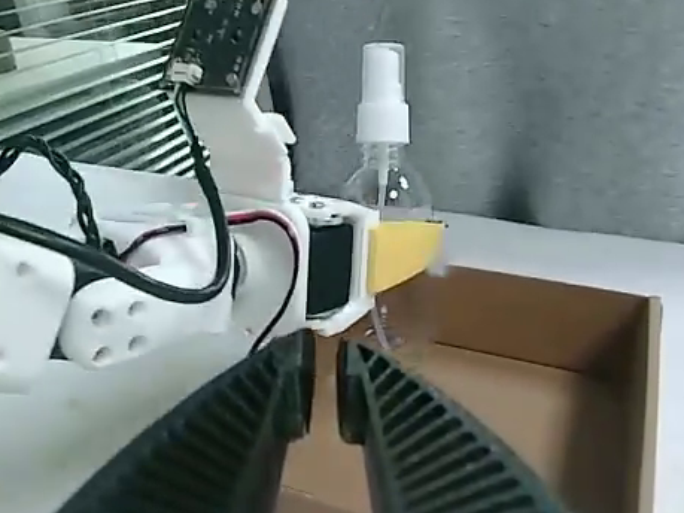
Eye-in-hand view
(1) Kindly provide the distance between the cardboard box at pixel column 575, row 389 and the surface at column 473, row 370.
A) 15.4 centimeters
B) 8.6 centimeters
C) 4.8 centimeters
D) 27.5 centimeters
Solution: C
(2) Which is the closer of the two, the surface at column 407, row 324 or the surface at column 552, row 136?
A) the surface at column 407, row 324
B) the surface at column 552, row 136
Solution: A
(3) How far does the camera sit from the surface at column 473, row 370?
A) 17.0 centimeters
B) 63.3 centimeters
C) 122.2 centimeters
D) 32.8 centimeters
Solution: D
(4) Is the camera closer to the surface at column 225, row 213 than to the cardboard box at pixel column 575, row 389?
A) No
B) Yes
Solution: B
